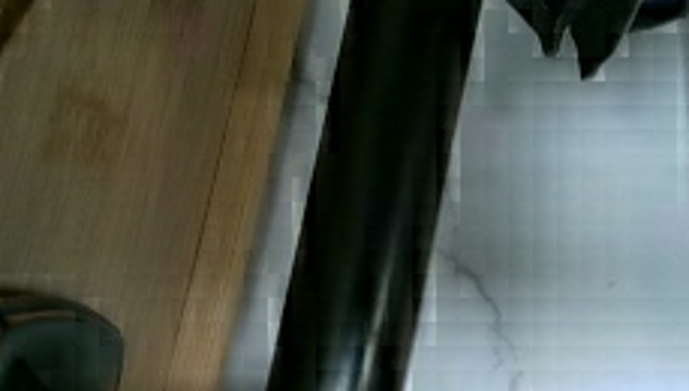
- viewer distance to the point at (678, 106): 233 mm
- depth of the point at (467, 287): 233 mm
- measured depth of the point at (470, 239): 236 mm
